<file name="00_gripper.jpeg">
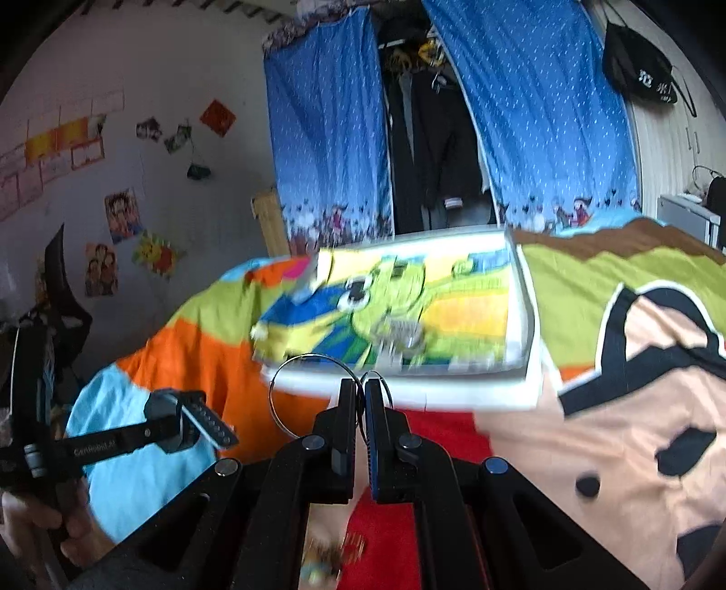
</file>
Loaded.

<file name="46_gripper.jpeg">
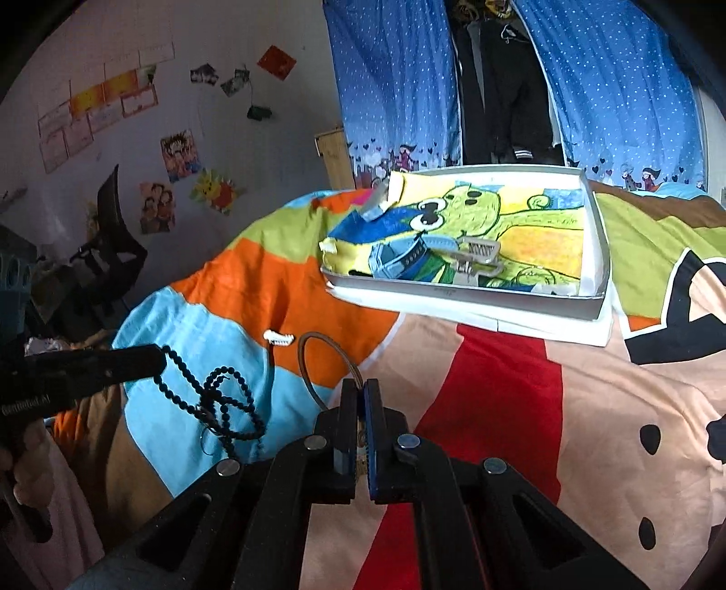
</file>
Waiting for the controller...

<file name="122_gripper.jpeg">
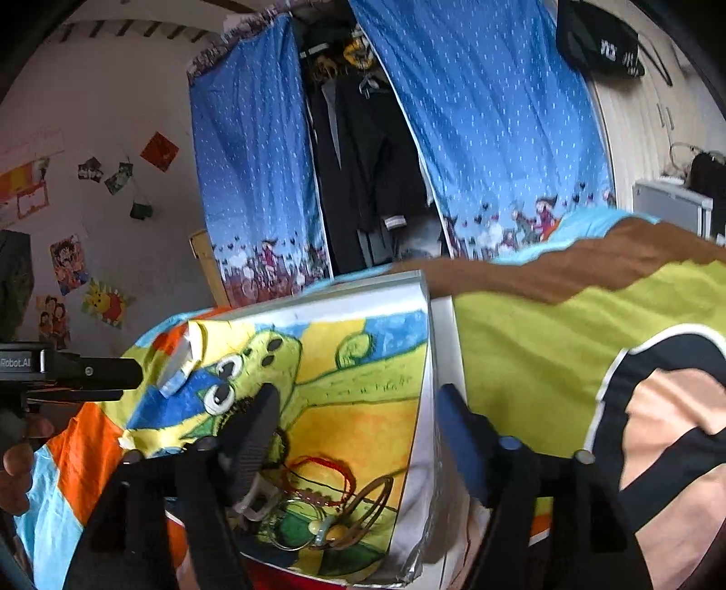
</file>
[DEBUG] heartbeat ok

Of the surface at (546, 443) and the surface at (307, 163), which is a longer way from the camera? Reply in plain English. The surface at (307, 163) is further.
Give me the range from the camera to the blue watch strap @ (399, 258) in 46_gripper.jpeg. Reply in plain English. Around 309 millimeters.
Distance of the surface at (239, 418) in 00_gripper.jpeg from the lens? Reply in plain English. Its depth is about 298 millimeters.
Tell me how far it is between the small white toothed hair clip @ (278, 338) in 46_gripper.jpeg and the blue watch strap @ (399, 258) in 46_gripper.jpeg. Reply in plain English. Close to 166 millimeters.
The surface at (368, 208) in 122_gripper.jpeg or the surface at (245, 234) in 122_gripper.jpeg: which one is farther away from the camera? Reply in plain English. The farther one is the surface at (245, 234) in 122_gripper.jpeg.
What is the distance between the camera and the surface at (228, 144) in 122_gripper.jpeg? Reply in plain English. About 936 millimeters from the camera.
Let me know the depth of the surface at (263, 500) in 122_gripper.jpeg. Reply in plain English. The depth is 170 millimeters.
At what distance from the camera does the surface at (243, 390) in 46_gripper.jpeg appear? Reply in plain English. About 270 millimeters.
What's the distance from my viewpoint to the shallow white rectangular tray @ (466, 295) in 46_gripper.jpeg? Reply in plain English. It's roughly 264 millimeters from the lens.
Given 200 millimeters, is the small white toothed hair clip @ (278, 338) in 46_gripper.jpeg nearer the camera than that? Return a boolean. False
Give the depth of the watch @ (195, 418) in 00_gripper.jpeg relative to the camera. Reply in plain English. It's roughly 160 millimeters from the lens.
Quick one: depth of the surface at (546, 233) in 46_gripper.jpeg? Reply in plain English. 275 millimeters or so.
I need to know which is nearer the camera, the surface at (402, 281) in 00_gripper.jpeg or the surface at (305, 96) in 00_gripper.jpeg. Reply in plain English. The surface at (402, 281) in 00_gripper.jpeg is the nearer one.
